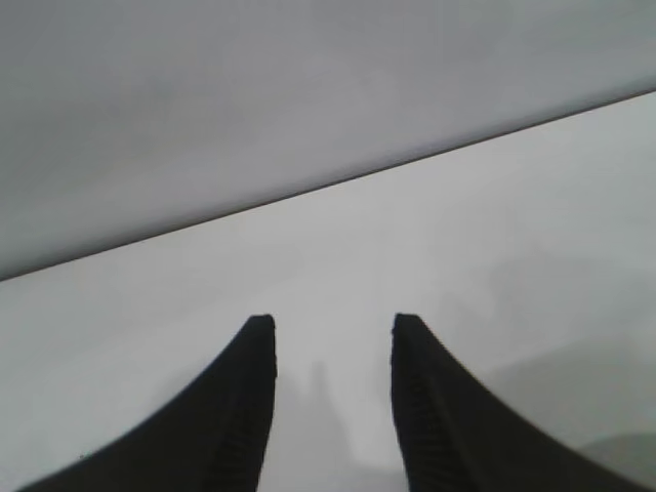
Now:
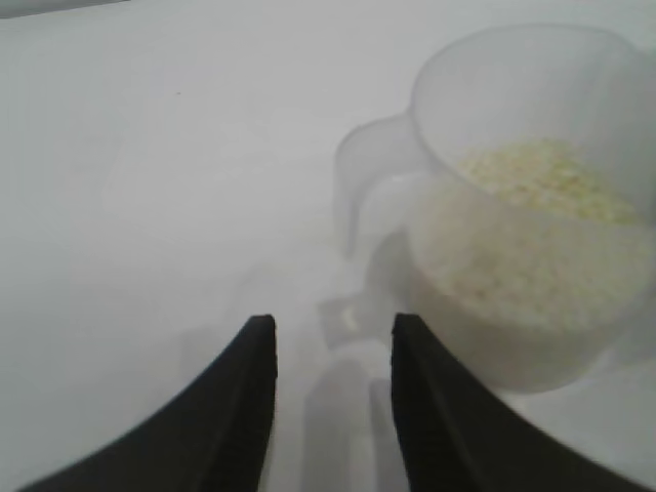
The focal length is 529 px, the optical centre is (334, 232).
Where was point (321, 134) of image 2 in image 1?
out of view
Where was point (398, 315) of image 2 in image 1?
on the gripper
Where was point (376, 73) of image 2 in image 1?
hidden
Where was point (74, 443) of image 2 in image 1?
out of view
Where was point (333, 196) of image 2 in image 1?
out of view
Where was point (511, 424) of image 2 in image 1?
on the gripper
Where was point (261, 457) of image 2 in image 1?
on the gripper
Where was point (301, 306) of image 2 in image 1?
out of view
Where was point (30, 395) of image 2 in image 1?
out of view
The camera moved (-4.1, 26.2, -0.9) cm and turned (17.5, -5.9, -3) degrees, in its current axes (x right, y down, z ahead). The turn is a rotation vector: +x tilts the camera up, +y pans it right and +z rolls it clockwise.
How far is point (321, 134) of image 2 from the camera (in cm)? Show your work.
In image 1: out of view, so can't triangulate
Depth by eye ≈ 24.0 cm
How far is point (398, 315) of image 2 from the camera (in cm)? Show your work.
In image 1: it moves with the camera, so can't triangulate
Depth by eye ≈ 11.7 cm
